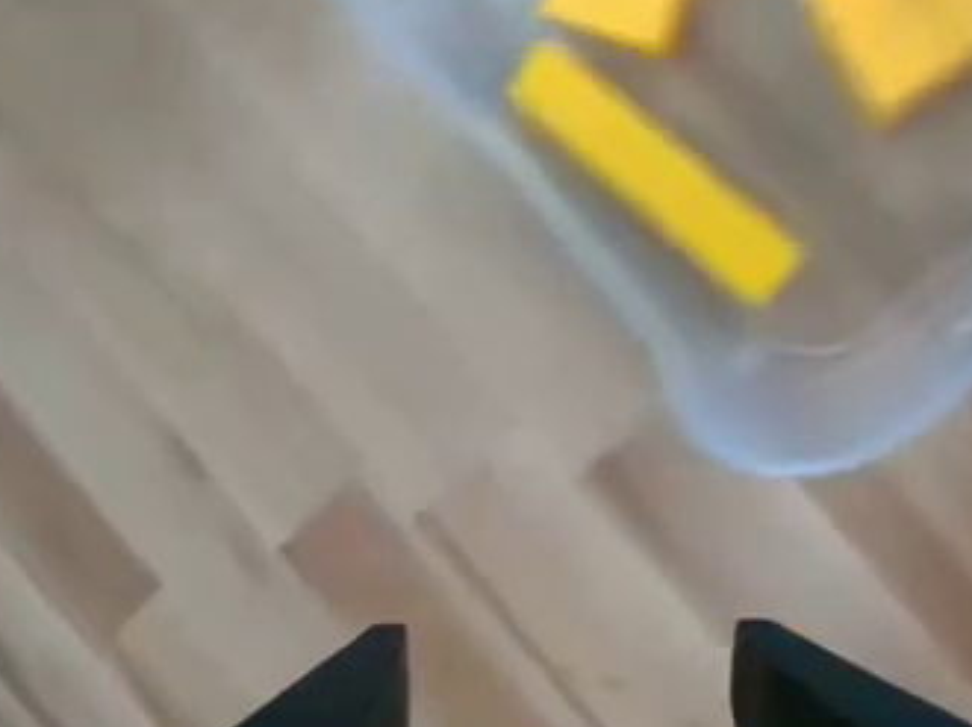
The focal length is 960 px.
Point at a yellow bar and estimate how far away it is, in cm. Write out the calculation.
Location: (731, 239)
Endpoints: (525, 62), (785, 284)
Size in the image = √((785 - 525)² + (284 - 62)²) = 342 px
True size ≈ 7.7 cm
Distance from the camera = focal length × true size / size in the image = 960 × 7.7 / 342 = 21.6 cm
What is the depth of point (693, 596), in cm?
25.9
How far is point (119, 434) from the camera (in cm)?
31.2
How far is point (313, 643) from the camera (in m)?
0.30
